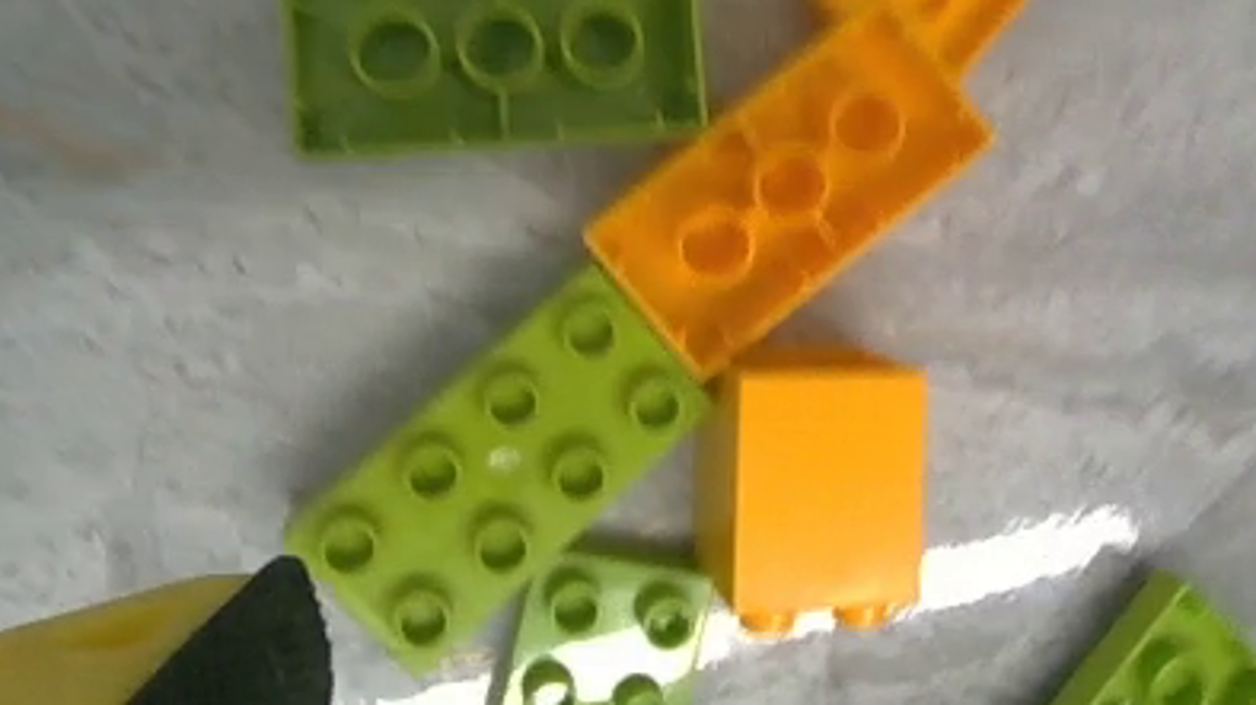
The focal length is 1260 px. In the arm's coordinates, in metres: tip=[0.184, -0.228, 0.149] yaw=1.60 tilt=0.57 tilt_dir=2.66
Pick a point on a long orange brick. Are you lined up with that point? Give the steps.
Long orange brick: at (785, 183)
Spot straight below the gripper: (587, 424)
Error right in the image ≈ 0.033 m
Error up in the image ≈ 0.039 m
Image right, in the arm's axes = (cos(yaw), sin(yaw)) = (cos(1.60), sin(1.60)) = (-0.029, 1.000)
Image up, in the arm's axes = (-sin(yaw), cos(yaw)) = (-1.000, -0.029)
Move = error right * image right + error up * image up = 0.033 * (-0.029, 1.000) + 0.039 * (-1.000, -0.029) = (-0.040, 0.032) m
Target = tip + move = (0.184, -0.228) + (-0.040, 0.032) = (0.144, -0.196) m
Distance to move = sqrt((-0.040)^2 + 0.032^2) = 0.051 m
Lined up (within 0.02 m)? 0.051 >= 0.02, so no
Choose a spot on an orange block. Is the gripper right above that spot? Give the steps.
Orange block: at (817, 492)
Spot straight below the gripper: (587, 424)
Error right in the image ≈ 0.036 m
Error up in the image ≈ -0.011 m
Image right, in the arm's axes = (cos(yaw), sin(yaw)) = (cos(1.60), sin(1.60)) = (-0.029, 1.000)
Image up, in the arm's axes = (-sin(yaw), cos(yaw)) = (-1.000, -0.029)
Move = error right * image right + error up * image up = 0.036 * (-0.029, 1.000) + (-0.011) * (-1.000, -0.029) = (0.010, 0.036) m
Target = tip + move = (0.184, -0.228) + (0.010, 0.036) = (0.194, -0.192) m
Distance to move = sqrt(0.010^2 + 0.036^2) = 0.037 m
Lined up (within 0.02 m)? 0.037 >= 0.02, so no
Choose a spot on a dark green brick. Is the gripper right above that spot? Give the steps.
Dark green brick: at (492, 46)
Spot straight below the gripper: (587, 424)
Error right in the image ≈ -0.015 m
Error up in the image ≈ 0.060 m
Image right, in the arm's axes = (cos(yaw), sin(yaw)) = (cos(1.60), sin(1.60)) = (-0.029, 1.000)
Image up, in the arm's axes = (-sin(yaw), cos(yaw)) = (-1.000, -0.029)
Move = error right * image right + error up * image up = -0.015 * (-0.029, 1.000) + 0.060 * (-1.000, -0.029) = (-0.060, -0.017) m
Target = tip + move = (0.184, -0.228) + (-0.060, -0.017) = (0.124, -0.245) m
Distance to move = sqrt((-0.060)^2 + (-0.017)^2) = 0.062 m
Lined up (within 0.02 m)? 0.062 >= 0.02, so no
